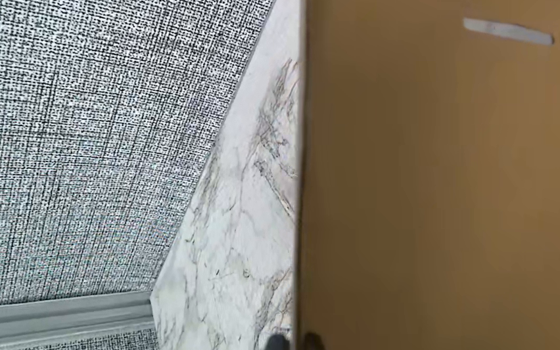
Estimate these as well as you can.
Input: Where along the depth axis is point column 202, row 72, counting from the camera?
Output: Depth: 50.8 cm.
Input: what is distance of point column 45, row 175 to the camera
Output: 52.8 cm, roughly.
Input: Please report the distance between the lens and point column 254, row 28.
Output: The camera is 48.8 cm from point column 254, row 28.
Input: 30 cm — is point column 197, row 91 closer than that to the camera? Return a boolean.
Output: False
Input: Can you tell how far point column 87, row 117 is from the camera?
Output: Its depth is about 49.8 cm.
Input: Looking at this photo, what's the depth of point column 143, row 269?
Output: Looks like 70.6 cm.
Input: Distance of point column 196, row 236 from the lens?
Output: It's roughly 55.8 cm from the lens.
